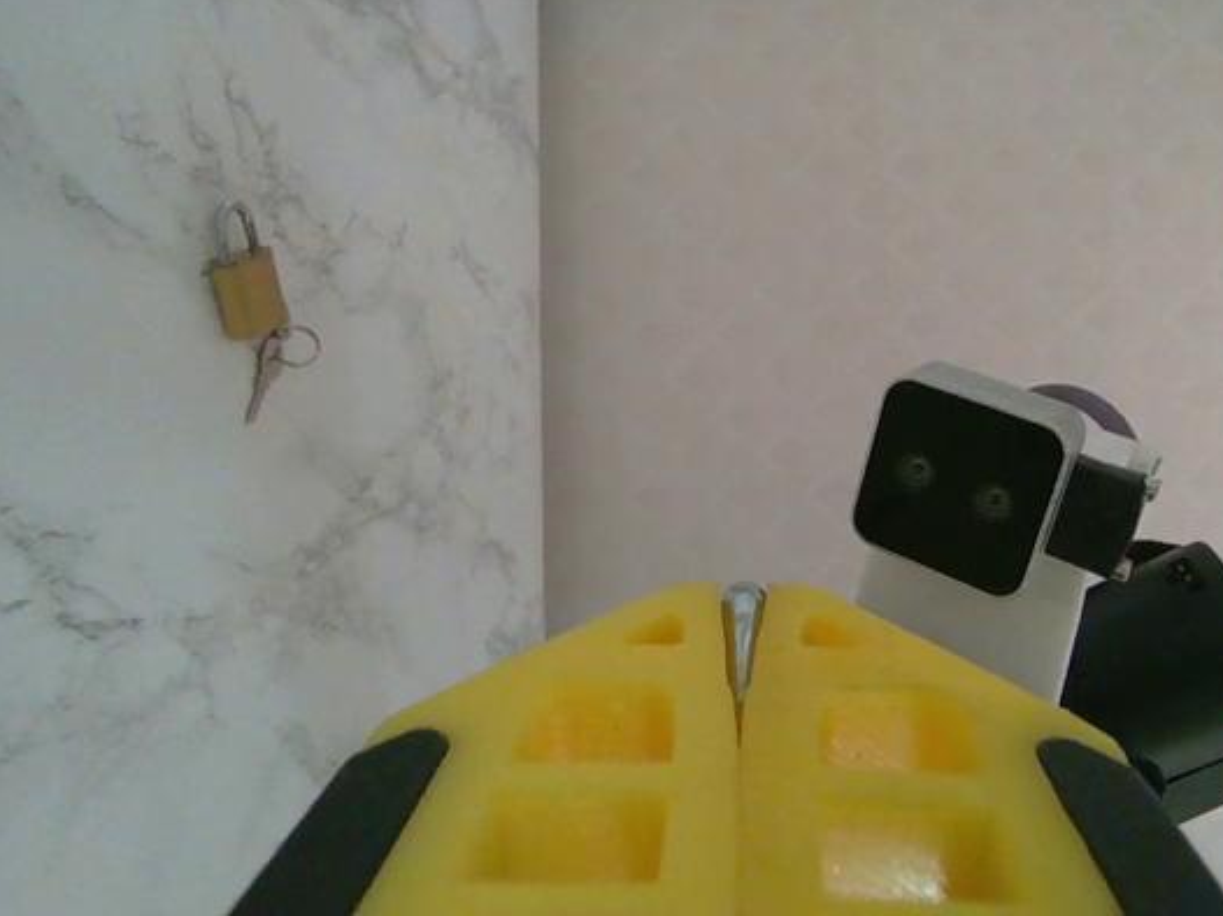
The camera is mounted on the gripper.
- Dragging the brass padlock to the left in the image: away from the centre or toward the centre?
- away from the centre
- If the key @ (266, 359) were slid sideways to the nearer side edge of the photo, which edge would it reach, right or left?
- left
